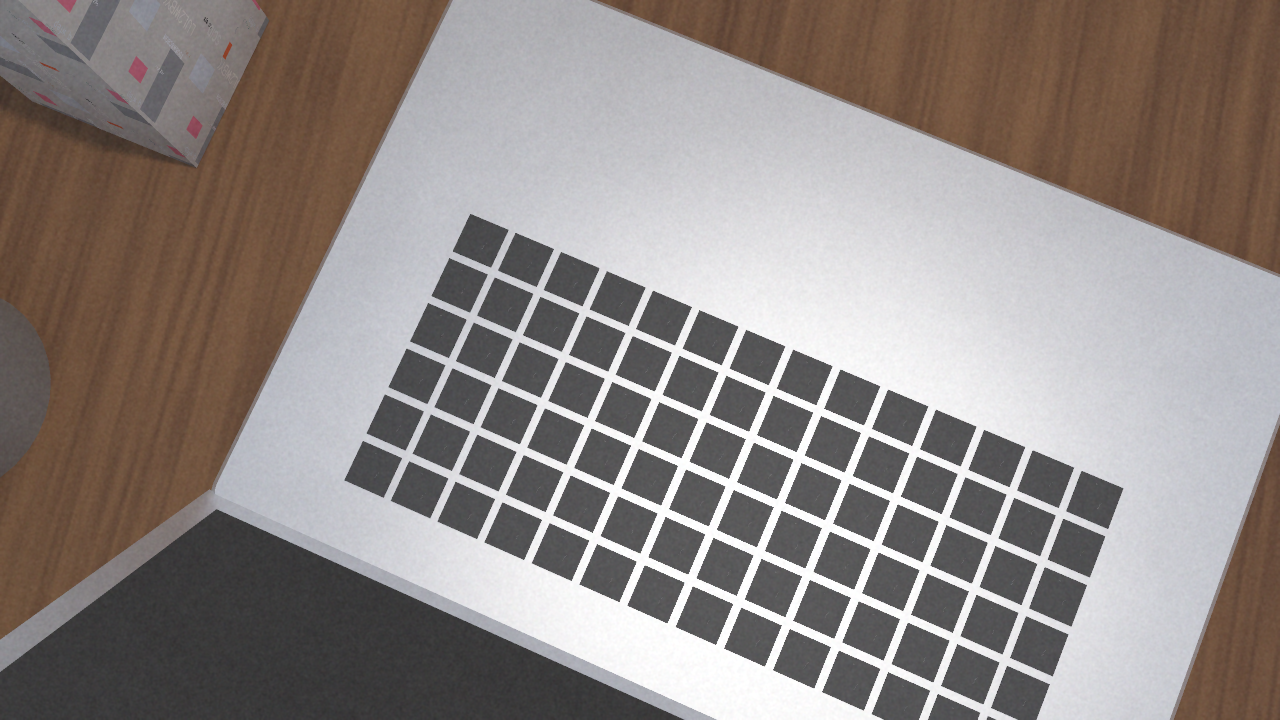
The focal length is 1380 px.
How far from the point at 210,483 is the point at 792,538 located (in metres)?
0.22

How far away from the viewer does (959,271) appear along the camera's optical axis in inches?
20.45

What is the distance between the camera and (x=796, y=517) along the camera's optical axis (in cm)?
50.3

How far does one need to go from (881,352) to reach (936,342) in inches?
0.82

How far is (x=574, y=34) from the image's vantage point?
54.0 centimetres

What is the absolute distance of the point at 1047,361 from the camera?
0.51 m

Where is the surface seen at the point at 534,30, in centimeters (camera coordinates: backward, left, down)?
(-54.0, 4.1, -12.9)

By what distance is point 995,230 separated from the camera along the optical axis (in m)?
0.52

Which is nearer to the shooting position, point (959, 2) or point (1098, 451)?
point (1098, 451)

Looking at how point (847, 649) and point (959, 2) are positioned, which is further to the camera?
point (959, 2)

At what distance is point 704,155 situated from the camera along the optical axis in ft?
1.74

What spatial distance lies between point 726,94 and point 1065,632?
0.776 ft

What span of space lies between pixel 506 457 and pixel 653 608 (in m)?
0.08

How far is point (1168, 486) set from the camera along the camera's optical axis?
503 mm

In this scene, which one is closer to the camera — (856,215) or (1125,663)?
(1125,663)

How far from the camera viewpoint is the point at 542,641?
1.634ft

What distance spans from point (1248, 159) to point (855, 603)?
233mm

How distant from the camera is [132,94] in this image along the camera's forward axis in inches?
18.74

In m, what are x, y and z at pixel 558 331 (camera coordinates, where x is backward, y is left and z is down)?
(-0.518, 0.031, -0.011)

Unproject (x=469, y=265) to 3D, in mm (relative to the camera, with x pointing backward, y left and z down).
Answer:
(-524, 65, -36)

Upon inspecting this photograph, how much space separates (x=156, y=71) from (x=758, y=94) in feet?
0.73
